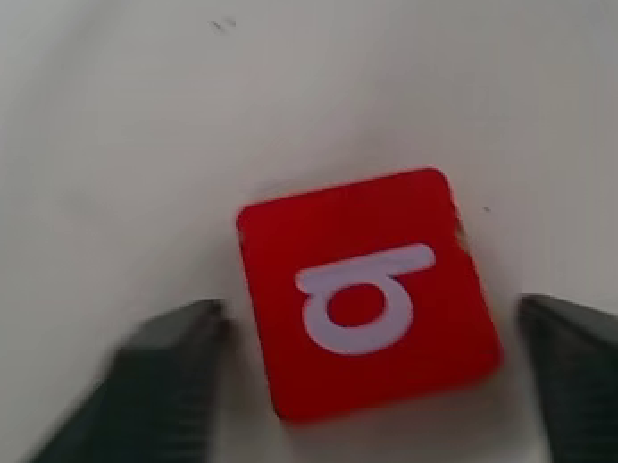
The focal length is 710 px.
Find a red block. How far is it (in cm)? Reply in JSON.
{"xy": [372, 313], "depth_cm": 9.6}
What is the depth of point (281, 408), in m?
0.092
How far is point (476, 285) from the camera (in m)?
0.098
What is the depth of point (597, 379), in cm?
7.8
